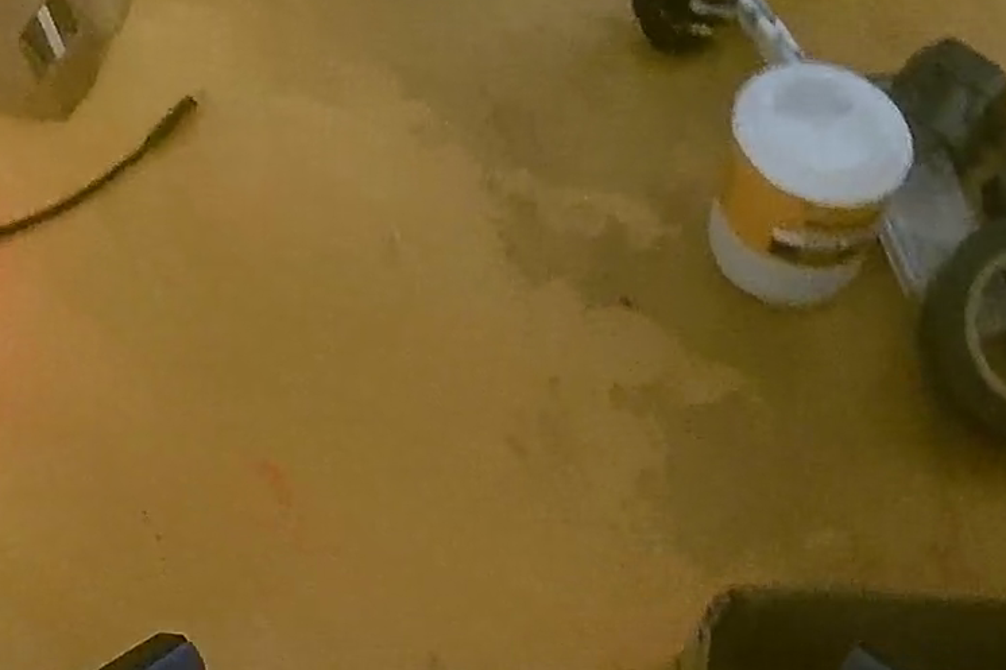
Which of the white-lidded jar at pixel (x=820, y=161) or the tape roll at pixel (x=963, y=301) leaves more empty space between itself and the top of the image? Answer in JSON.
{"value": "the tape roll"}
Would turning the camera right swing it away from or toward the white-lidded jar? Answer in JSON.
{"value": "toward"}
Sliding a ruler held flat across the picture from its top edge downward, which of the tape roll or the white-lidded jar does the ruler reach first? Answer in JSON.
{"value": "the white-lidded jar"}
